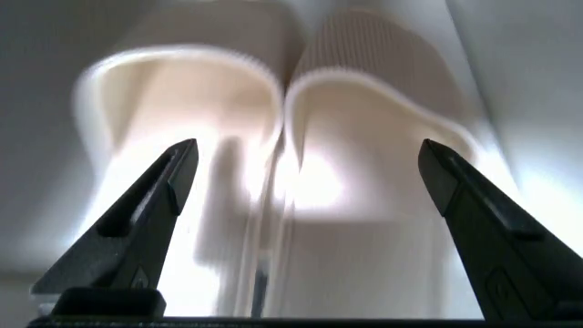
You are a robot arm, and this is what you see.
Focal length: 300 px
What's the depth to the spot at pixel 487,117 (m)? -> 0.191
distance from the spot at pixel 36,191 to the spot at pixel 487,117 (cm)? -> 26.5
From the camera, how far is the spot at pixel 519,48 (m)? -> 0.172
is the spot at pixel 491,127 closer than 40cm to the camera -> yes
